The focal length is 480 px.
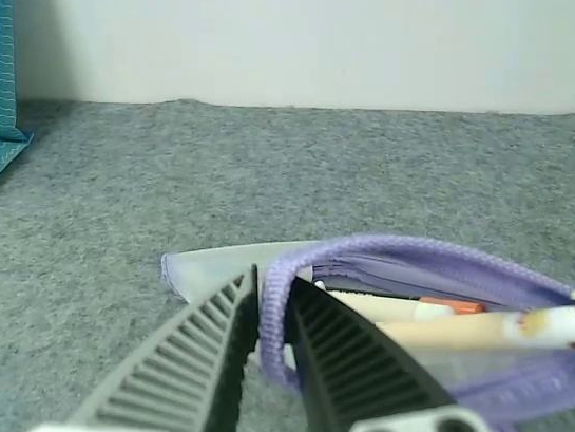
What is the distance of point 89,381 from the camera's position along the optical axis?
0.271 m

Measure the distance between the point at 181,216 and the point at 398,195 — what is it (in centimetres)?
17.8

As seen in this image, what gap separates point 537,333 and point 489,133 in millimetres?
387

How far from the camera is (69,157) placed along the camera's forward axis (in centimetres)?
42.6

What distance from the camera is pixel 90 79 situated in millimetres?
487

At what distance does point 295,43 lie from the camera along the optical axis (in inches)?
18.13

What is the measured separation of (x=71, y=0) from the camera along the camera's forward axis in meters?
0.436

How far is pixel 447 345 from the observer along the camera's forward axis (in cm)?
13.8

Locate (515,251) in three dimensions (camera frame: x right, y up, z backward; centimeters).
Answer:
(17.0, -2.7, -35.3)

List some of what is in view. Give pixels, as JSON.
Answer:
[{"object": "pouch", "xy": [405, 257]}]

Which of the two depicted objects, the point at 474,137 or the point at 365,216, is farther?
the point at 474,137

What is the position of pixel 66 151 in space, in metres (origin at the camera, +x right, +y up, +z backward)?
(-0.198, 0.058, -0.434)

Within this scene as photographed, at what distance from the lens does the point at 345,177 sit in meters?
0.415

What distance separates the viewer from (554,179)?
0.420 meters

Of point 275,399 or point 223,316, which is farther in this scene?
point 275,399

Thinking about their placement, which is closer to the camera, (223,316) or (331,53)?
(223,316)

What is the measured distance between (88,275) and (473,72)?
1.318 feet

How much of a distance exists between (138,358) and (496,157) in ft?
1.384
